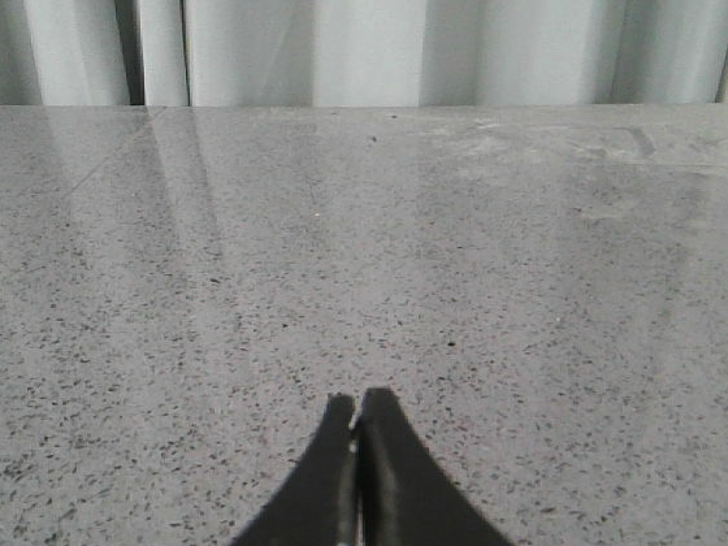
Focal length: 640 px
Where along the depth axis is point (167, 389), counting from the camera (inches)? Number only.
10

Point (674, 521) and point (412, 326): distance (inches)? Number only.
5

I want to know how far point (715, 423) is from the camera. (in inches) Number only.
9

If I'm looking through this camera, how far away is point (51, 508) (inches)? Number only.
8

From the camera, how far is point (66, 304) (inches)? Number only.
12

